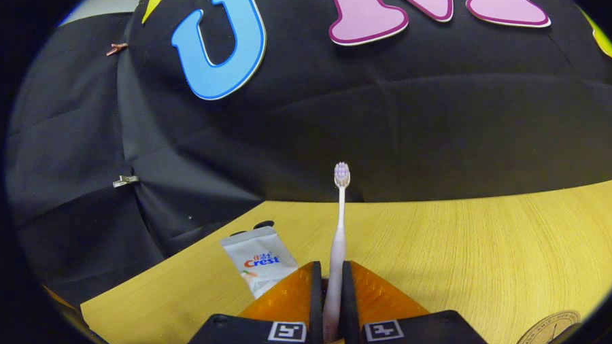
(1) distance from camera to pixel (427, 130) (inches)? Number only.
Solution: 11.7
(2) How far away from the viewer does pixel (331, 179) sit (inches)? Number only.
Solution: 18.1
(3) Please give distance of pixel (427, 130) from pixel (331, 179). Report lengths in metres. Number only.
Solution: 0.230
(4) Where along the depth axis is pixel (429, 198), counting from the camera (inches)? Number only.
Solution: 14.6
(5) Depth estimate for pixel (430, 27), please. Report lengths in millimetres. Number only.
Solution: 199
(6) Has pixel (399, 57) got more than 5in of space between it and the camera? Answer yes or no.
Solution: yes
